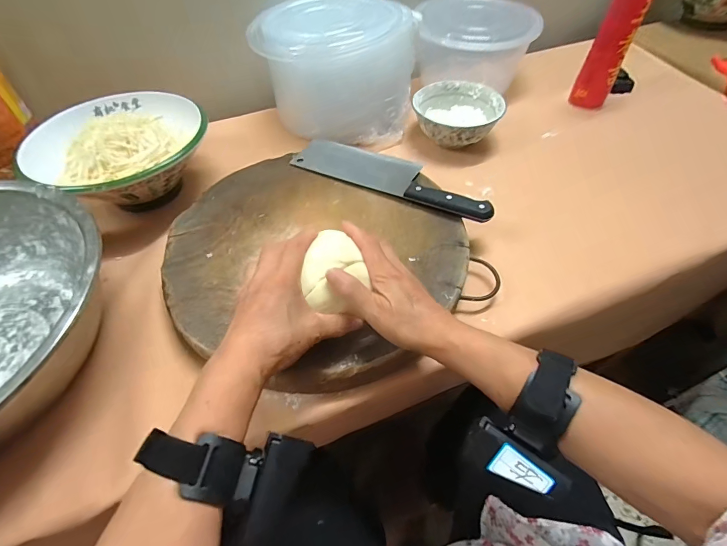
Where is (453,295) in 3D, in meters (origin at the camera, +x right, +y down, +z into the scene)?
(0.096, 0.024, 0.390)

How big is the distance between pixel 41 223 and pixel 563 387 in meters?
0.575

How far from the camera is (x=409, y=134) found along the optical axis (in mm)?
643

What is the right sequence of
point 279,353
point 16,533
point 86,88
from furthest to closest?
point 86,88 → point 16,533 → point 279,353

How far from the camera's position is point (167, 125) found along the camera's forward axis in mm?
580

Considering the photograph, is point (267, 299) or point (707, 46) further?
point (707, 46)

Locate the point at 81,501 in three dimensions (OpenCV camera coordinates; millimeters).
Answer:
(-247, 199, 320)

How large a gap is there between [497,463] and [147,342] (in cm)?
36.6

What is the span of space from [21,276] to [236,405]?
1.375 feet

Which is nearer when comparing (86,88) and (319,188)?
(319,188)

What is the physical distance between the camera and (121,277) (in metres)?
0.451

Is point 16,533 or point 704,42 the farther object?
point 704,42

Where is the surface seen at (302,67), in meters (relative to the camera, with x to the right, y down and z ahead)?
(-0.095, -0.320, 0.570)

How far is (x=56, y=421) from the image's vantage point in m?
0.338

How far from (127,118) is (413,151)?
16.65 inches

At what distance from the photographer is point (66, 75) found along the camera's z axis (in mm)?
659

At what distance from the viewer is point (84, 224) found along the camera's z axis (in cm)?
37.7

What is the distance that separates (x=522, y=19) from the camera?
65.5cm

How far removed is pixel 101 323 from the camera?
0.399 metres

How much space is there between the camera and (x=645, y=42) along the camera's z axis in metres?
0.949

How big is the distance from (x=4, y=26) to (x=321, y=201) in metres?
0.579

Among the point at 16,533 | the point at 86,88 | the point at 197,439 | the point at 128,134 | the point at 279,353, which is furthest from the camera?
the point at 86,88

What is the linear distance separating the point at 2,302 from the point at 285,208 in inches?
14.14
